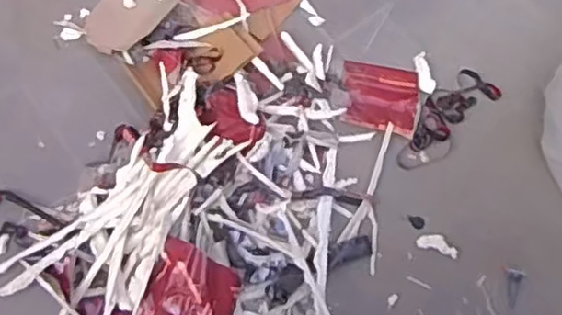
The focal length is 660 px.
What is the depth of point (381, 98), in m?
1.88
